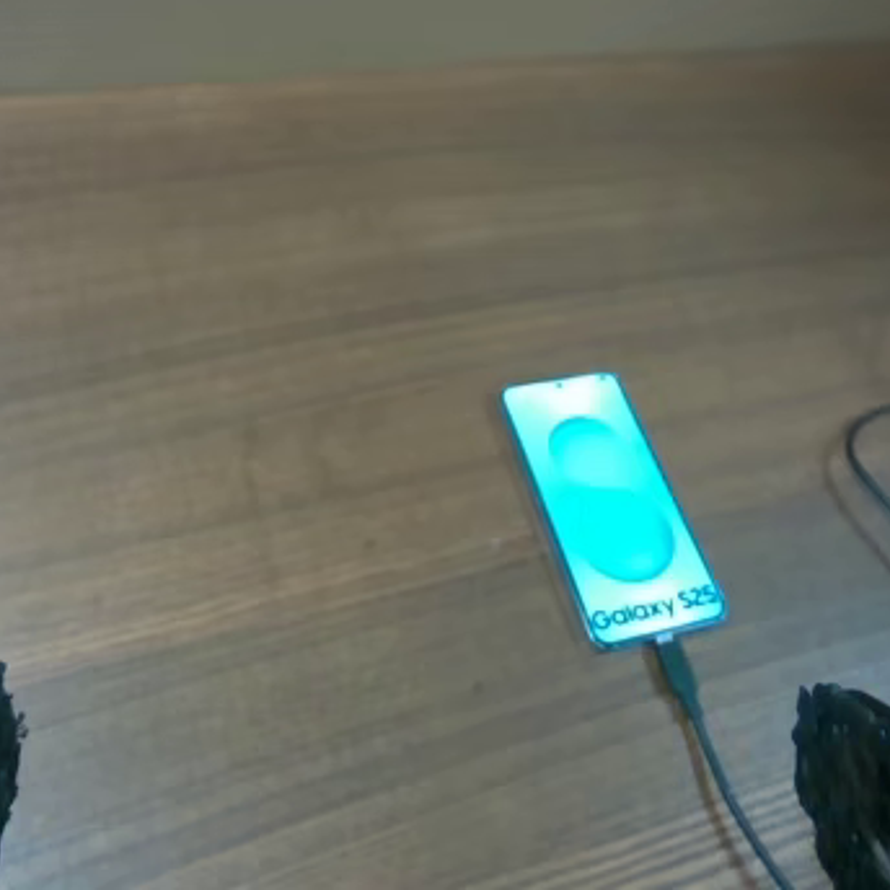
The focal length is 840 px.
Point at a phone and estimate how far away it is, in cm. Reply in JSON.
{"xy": [627, 552], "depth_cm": 40.4}
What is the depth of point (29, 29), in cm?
50.9
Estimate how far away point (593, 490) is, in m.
0.422
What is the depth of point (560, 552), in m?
0.405
